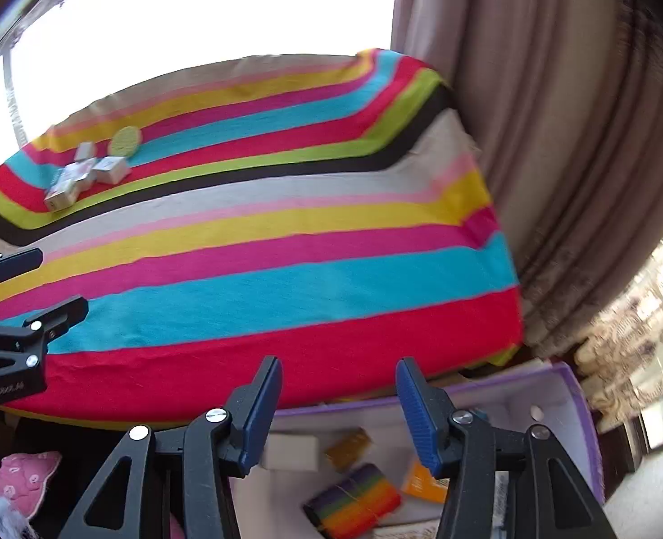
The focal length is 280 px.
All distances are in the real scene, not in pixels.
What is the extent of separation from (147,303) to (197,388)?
0.104 meters

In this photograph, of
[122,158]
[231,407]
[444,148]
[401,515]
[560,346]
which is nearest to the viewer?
[231,407]

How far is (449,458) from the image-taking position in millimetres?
57

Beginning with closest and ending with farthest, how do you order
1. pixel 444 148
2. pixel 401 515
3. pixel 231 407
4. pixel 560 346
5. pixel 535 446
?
1. pixel 535 446
2. pixel 231 407
3. pixel 401 515
4. pixel 444 148
5. pixel 560 346

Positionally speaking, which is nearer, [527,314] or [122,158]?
[122,158]

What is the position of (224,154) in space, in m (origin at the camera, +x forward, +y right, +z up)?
(0.409, -0.177, 0.192)

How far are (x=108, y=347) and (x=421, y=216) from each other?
360mm

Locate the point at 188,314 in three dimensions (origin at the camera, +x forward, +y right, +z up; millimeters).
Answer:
(216, -125, -37)

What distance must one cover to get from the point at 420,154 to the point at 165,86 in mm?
556

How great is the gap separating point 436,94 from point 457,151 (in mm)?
85

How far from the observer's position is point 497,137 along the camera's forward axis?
15.64 inches

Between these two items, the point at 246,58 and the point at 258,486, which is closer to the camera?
the point at 258,486

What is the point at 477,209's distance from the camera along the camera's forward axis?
287mm

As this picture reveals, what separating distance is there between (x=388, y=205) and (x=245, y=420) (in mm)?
298

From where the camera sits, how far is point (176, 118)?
454 mm

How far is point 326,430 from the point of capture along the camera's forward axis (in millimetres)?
223

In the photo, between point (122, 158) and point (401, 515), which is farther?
point (122, 158)

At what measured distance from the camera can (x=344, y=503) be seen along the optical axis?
16.3 centimetres

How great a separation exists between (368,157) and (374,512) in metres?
0.434

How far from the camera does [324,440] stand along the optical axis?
0.737 feet

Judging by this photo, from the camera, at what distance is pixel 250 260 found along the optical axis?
10.20 inches

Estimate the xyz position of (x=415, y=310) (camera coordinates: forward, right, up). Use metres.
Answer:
(0.229, 0.073, -0.035)

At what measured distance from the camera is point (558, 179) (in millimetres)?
556
